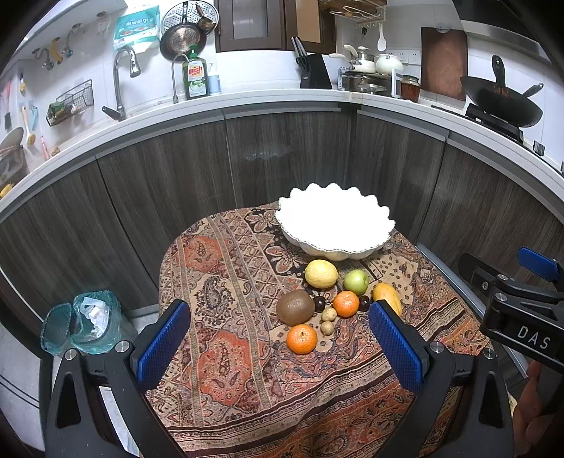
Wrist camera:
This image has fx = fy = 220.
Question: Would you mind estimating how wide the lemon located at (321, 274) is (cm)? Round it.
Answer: 6 centimeters.

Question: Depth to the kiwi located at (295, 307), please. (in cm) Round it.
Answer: 34 centimeters.

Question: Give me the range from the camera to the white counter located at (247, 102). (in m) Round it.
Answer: 0.51 meters.

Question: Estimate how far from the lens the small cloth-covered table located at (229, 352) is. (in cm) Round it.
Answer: 31 centimeters.

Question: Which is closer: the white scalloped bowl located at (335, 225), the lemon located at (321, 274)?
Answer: The lemon.

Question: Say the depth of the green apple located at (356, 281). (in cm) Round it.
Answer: 38 centimeters.

